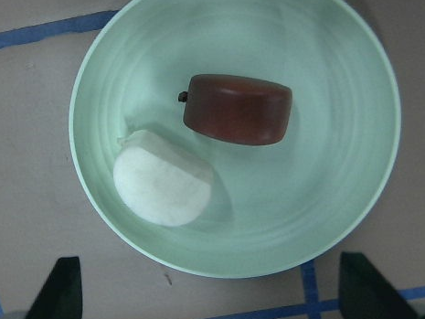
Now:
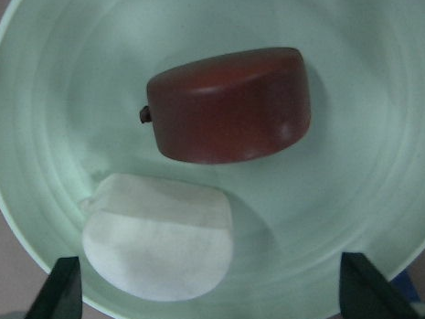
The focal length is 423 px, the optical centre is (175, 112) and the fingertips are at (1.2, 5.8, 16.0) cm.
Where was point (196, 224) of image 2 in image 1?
[192, 175]
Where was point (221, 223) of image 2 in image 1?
[208, 180]
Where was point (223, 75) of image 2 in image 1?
[241, 86]
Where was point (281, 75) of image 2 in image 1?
[277, 99]
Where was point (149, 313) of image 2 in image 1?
[134, 235]
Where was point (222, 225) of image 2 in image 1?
[208, 181]
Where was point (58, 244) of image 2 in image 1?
[91, 164]
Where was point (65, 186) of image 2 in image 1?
[109, 126]
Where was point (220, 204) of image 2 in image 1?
[209, 171]
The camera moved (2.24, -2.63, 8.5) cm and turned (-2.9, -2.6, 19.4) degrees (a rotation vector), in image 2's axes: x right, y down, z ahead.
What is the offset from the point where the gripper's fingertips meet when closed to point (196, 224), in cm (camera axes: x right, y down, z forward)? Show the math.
Match in image 1: (192, 175)
Lens distortion: small
Without the rotation = (192, 175) rotated by (2.9, 2.6, -19.4) degrees = (227, 141)
Disparity in y = 141 − 224 = -83 px
Pixels from centre = 141 − 112 = 29 px
Depth = (focal length × move down − pixels from centre × move ahead) / disparity = (423 × (-2.63) − 29 × 8.5) / (-83) = (-1112.49 − 246.5) / (-83) = -1358.99 / (-83) = 16.4 cm
Right of the camera = (x − centre x) × depth / focal length = (196 − 175) × 16.4 / 423 = 0.8 cm
Down from the camera = (y − centre y) × depth / focal length = (224 − 112) × 16.4 / 423 = 4.3 cm
Offset = (right, down, depth) − fingertips = (0.8, 4.3, 16.4) − (1.2, 5.8, 16.0) = (-0.4, -1.5, 0.4) cm
Would the fingertips close on that exact spot? maybe
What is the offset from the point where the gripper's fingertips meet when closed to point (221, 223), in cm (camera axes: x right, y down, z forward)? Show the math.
Match in image 1: (208, 180)
Lens distortion: small
Without the rotation = (208, 180) rotated by (2.9, 2.6, -19.4) degrees = (244, 141)
Disparity in y = 141 − 223 = -82 px
Pixels from centre = 141 − 112 = 29 px
Depth = (focal length × move down − pixels from centre × move ahead) / disparity = (423 × (-2.63) − 29 × 8.5) / (-82) = (-1112.49 − 246.5) / (-82) = -1358.99 / (-82) = 16.6 cm
Right of the camera = (x − centre x) × depth / focal length = (221 − 175) × 16.6 / 423 = 1.8 cm
Down from the camera = (y − centre y) × depth / focal length = (223 − 112) × 16.6 / 423 = 4.4 cm
Offset = (right, down, depth) − fingertips = (1.8, 4.4, 16.6) − (1.2, 5.8, 16.0) = (0.6, -1.4, 0.6) cm
Would the fingertips close on that exact spot? maybe
